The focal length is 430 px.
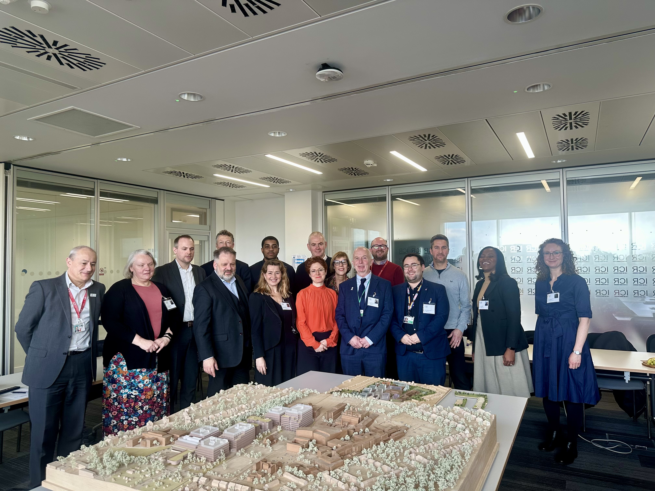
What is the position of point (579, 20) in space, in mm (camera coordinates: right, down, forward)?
(1411, -1260, 2422)

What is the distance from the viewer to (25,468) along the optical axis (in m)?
3.38

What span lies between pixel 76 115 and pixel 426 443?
13.2 ft

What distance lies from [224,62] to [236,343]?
2.18 metres

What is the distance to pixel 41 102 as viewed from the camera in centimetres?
362

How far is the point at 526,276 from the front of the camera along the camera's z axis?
22.7ft

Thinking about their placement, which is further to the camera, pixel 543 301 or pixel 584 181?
pixel 584 181

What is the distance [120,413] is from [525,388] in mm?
3310

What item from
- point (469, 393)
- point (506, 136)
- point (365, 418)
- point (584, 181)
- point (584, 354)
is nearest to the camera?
point (365, 418)

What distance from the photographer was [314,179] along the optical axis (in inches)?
290

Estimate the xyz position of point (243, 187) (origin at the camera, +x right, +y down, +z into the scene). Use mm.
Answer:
(-1548, -1080, 8000)

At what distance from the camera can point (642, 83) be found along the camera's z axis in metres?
3.36

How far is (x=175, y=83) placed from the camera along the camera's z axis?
3.27 m

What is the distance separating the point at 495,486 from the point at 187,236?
337 centimetres

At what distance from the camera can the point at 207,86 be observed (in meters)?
3.34

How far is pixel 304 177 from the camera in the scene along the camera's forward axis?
7117 mm

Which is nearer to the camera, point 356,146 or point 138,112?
point 138,112

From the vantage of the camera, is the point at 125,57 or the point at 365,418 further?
the point at 125,57

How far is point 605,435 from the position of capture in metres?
4.02

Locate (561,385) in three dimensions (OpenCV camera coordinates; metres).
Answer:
(1.82, 1.09, 3.37)

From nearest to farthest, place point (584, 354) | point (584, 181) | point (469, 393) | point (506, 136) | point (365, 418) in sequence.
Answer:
point (365, 418), point (469, 393), point (584, 354), point (506, 136), point (584, 181)

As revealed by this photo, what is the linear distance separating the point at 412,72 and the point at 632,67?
1542 mm

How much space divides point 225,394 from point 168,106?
258 centimetres
